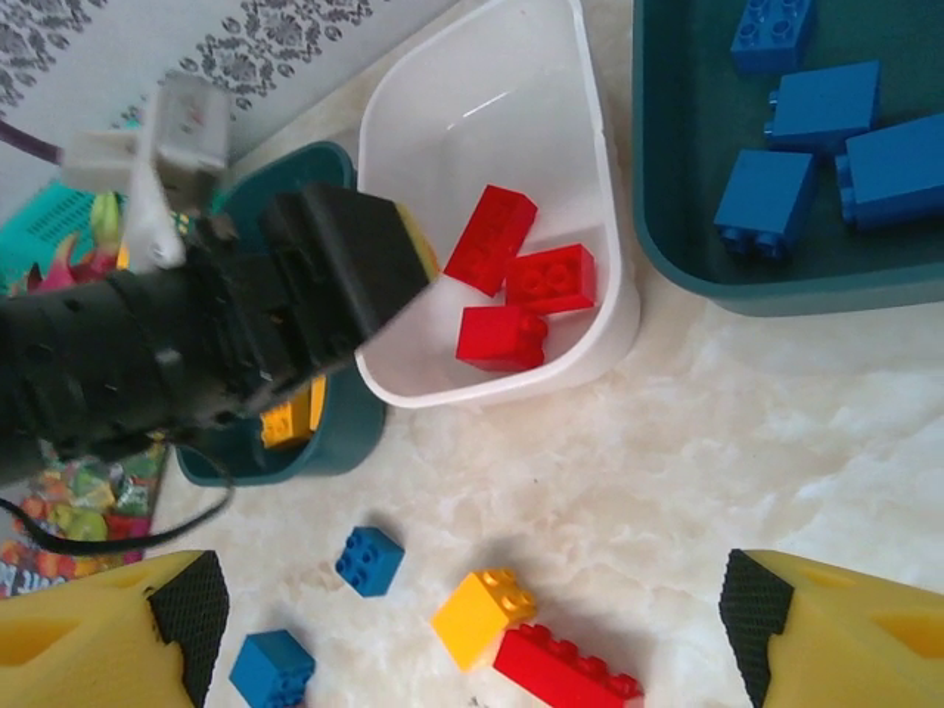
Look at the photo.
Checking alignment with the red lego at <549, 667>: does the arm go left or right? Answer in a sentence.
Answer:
The side of the gripper that the red lego at <549, 667> is on is the right.
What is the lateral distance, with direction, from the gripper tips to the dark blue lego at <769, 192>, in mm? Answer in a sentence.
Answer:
Centering the tool tip on the dark blue lego at <769, 192> calls for a sideways translation of 135 mm right.
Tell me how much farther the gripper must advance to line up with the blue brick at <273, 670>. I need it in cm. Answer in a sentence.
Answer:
Only counting the approach direction, the blue brick at <273, 670> is forward of the fingertip plane by 17.1 cm.
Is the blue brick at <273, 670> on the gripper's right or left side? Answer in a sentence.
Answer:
In this image, the blue brick at <273, 670> sits on the gripper's left.
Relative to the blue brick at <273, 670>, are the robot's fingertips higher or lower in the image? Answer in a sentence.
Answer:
The robot's fingertips are higher in the image.
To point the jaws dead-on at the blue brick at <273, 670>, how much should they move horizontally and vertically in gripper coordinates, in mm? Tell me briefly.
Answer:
Move 124 mm left and 258 mm down.
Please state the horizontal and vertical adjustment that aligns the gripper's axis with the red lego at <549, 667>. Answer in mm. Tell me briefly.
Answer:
It's 35 mm right and 171 mm down.
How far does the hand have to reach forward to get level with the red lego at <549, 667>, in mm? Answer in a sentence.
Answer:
The axial distance from the jaws to the red lego at <549, 667> is 109 mm.
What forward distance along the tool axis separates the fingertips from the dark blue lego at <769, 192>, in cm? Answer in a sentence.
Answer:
Along the gripper's pointing direction, the dark blue lego at <769, 192> lies ahead of the fingertips by 20.0 cm.
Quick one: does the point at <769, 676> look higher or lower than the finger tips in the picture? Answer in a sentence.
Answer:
In the picture, the point at <769, 676> appears lower than the finger tips.
